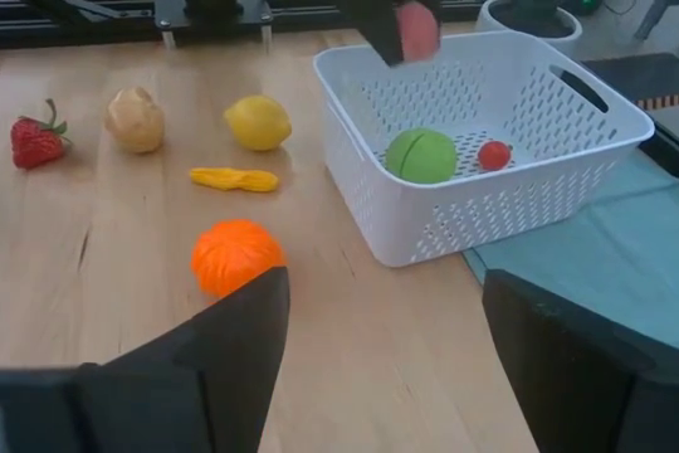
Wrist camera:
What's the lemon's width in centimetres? 4.5 centimetres
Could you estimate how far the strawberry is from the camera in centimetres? 29.9 centimetres
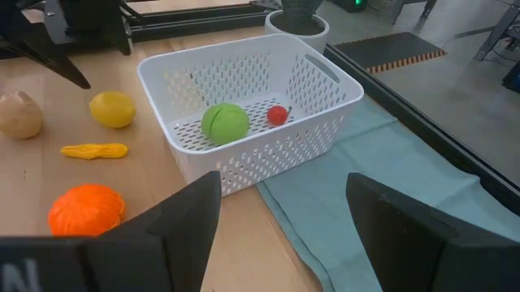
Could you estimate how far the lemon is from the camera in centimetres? 29.5 centimetres
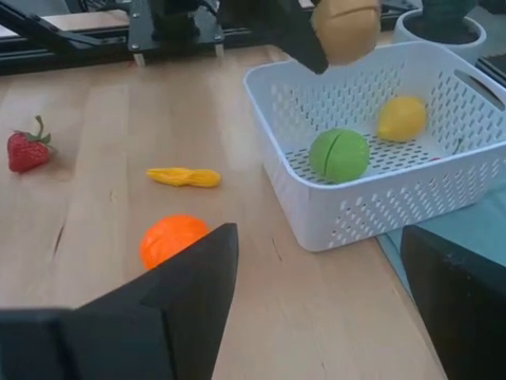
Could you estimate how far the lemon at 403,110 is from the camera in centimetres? 33.0 centimetres
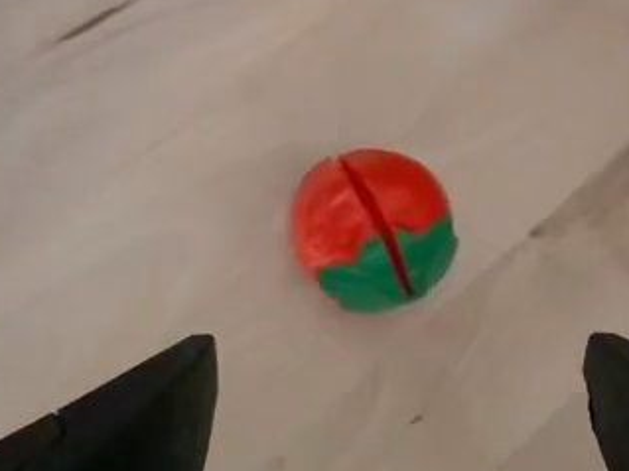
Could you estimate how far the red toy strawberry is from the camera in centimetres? 15.7 centimetres
